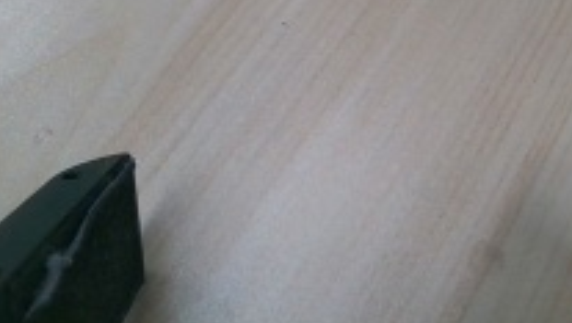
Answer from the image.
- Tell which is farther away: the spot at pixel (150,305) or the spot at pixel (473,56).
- Farther: the spot at pixel (473,56)
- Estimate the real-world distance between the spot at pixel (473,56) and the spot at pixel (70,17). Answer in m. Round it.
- The distance is about 0.09 m.
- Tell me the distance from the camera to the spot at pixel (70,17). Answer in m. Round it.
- The camera is 0.13 m from the spot at pixel (70,17).
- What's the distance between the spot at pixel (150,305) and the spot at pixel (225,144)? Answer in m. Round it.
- I get 0.03 m.
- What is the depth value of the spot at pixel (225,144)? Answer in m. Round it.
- Somewhere near 0.12 m.
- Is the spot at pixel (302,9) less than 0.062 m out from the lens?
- Nope
